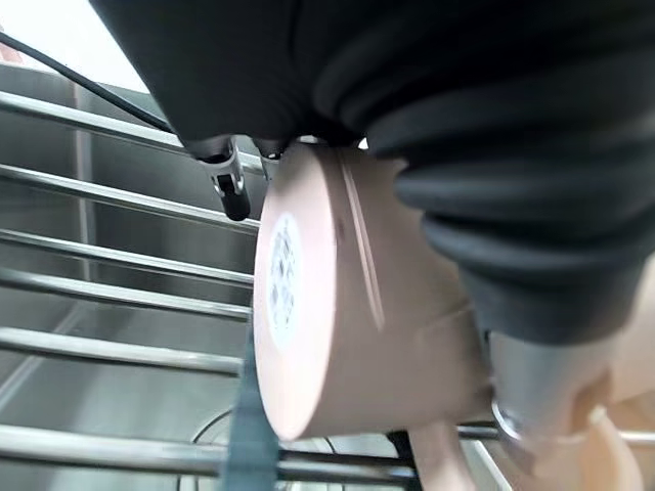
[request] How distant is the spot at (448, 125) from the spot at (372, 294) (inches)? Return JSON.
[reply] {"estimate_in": 1.5}
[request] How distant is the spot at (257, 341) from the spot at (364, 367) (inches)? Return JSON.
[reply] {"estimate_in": 2.1}
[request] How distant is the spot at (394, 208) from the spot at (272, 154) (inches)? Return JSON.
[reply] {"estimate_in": 2.2}
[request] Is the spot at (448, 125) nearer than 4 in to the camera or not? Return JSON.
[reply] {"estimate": true}
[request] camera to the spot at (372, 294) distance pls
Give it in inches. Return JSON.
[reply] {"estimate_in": 2.9}
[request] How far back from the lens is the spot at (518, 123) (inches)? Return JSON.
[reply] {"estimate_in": 1.8}
